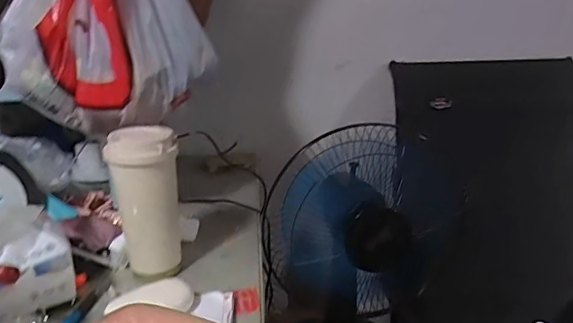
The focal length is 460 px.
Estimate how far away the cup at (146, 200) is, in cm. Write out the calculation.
Edge pixels: (139, 125), (145, 276)
True size ≈ 19.6 cm
Apparent size = √((145 − 139)² + (276 − 125)²) = 151 px
Depth = focal length × true size ÷ apparent size = 460 × 19.6 ÷ 151 = 59.7 cm
